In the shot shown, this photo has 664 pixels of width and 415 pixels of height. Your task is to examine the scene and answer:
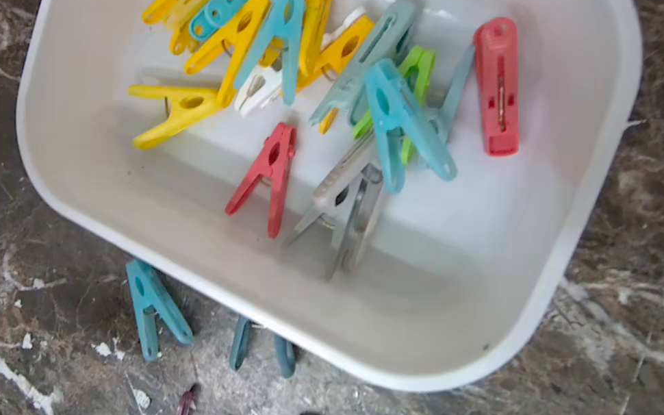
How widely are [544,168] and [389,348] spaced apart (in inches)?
3.73

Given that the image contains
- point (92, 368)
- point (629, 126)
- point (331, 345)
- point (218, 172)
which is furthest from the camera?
point (92, 368)

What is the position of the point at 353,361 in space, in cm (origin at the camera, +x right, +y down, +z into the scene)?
(0.6, 5.4, 18.3)

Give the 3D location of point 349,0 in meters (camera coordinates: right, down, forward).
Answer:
(0.007, -0.099, 0.237)

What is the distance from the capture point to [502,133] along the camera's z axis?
0.717 feet

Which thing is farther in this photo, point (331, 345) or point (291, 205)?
point (291, 205)

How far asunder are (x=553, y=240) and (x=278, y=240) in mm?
128

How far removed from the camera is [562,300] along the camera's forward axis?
235 mm

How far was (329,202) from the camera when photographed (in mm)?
219

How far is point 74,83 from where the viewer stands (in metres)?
0.229

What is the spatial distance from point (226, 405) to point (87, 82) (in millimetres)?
190

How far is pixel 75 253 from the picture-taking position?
0.276 m

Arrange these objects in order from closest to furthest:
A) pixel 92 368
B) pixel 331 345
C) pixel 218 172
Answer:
pixel 331 345, pixel 218 172, pixel 92 368

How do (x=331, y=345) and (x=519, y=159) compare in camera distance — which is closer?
(x=331, y=345)

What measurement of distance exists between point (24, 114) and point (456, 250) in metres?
0.221

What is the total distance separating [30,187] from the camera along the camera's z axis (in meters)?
0.279

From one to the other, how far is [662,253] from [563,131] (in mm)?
72

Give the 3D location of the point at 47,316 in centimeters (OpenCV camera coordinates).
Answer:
(-19.1, 6.9, 28.1)

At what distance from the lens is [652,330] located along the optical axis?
0.230 meters

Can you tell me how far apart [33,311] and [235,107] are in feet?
0.641

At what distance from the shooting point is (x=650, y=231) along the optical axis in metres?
0.228

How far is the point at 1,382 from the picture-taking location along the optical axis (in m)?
0.291

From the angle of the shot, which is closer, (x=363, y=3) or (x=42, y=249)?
(x=363, y=3)
